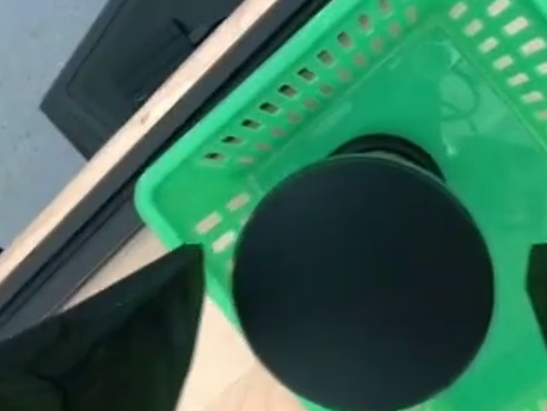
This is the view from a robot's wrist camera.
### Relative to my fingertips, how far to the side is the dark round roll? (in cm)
0.1 centimeters left

